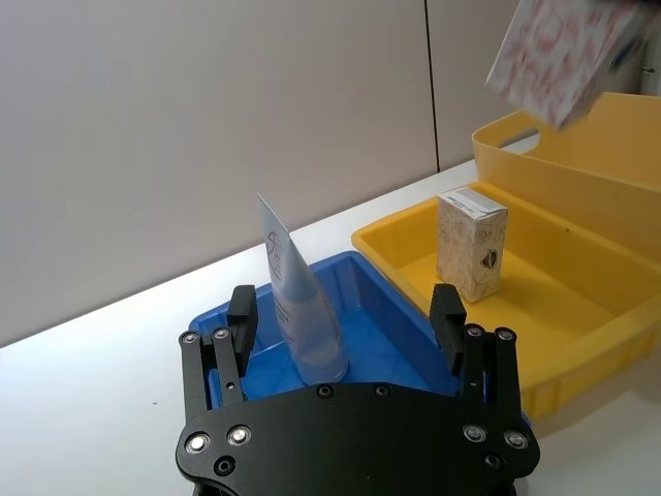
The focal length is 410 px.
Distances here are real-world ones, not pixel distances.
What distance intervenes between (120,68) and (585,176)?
43.4 cm

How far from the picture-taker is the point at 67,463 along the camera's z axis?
12.96 inches

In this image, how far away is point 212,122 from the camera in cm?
45.6

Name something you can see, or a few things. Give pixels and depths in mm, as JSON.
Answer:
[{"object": "upright tube", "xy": [297, 298], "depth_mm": 269}]

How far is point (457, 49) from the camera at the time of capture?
54.7 centimetres

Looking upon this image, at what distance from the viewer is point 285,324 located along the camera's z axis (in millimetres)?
286

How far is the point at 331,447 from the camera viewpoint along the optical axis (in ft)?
0.348

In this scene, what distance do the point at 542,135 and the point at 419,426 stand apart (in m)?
0.496

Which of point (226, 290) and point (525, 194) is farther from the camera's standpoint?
point (226, 290)

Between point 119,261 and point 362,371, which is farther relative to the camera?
point 119,261

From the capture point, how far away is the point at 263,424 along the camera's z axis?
0.370 feet

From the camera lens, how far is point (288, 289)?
10.51 inches

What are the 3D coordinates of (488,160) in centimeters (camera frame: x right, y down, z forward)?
(16.2, -9.0, 41.6)

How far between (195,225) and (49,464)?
0.917 ft

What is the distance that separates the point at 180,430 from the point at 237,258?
0.243 meters

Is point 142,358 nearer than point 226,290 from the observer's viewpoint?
Yes

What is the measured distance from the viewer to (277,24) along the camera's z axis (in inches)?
17.18

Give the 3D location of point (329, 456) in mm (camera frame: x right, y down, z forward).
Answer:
(0, 53, 104)
